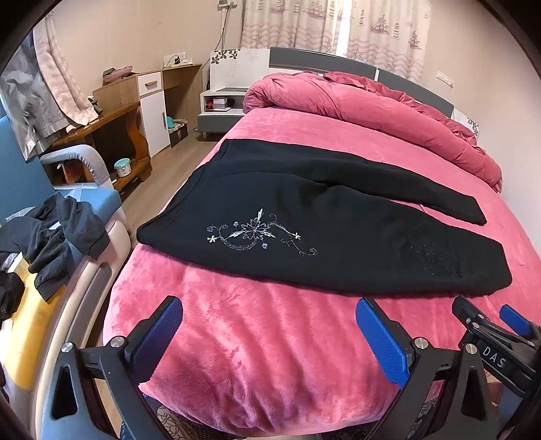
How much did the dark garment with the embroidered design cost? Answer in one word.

Unknown

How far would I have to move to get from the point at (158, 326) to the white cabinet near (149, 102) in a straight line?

59.1 in

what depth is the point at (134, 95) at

34.4 in

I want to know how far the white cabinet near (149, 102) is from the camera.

39.3 in

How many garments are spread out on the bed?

There is one garment spread out on the bed.

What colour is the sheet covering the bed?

Pink

